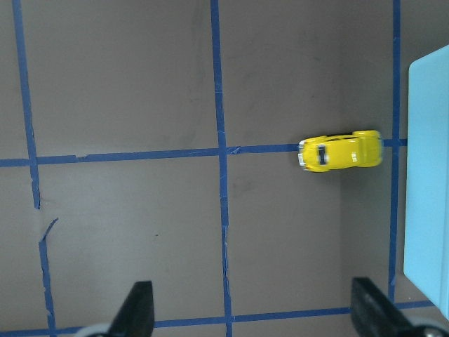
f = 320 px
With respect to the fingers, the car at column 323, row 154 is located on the right.
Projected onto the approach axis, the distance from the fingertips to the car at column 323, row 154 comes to 25cm.
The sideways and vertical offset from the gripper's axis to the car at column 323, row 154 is 11cm to the right and 5cm up.
